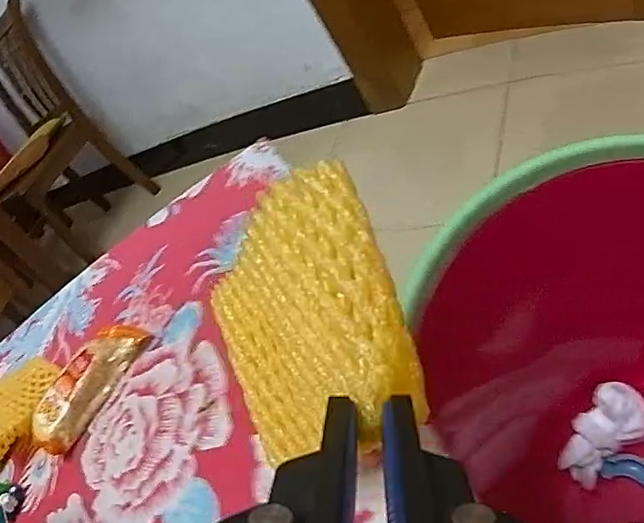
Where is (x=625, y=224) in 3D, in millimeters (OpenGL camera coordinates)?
(175, 23, -283)

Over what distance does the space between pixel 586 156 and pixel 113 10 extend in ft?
5.398

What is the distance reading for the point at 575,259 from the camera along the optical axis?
30.2cm

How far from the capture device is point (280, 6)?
1357 mm

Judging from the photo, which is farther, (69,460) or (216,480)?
(69,460)

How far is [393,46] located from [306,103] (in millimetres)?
308

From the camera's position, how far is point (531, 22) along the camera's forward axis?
141.5cm

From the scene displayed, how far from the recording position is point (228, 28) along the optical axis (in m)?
1.464

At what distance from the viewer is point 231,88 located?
164.3 cm

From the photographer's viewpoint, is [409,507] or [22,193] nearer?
[409,507]

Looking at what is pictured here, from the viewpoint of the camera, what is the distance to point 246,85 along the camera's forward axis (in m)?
1.617

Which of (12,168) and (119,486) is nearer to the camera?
(119,486)

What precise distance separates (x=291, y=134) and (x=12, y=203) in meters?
0.942

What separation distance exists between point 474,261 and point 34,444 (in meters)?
0.314

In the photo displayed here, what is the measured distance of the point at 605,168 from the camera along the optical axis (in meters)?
0.268

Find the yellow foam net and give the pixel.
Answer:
(313, 316)

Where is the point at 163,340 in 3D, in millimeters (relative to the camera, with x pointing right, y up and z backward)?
(-98, -48, -325)

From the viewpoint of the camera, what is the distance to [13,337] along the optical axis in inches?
18.19
